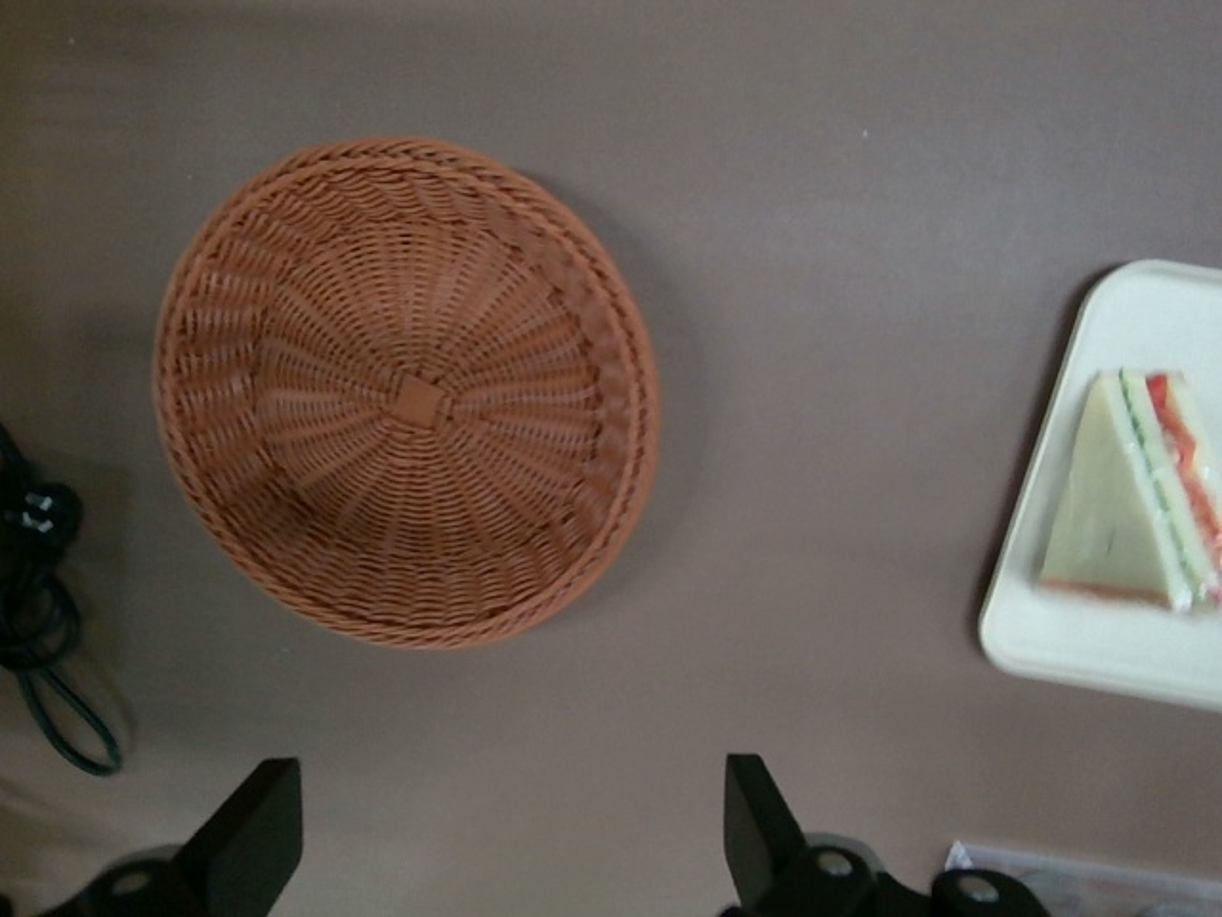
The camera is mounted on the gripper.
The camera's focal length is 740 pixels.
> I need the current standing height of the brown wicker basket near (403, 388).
It stands 60 mm high.
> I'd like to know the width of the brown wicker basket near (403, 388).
I'd put it at 288 mm.
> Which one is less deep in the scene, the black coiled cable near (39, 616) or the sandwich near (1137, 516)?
The sandwich sits closer.
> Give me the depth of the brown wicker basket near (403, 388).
Around 456 mm.
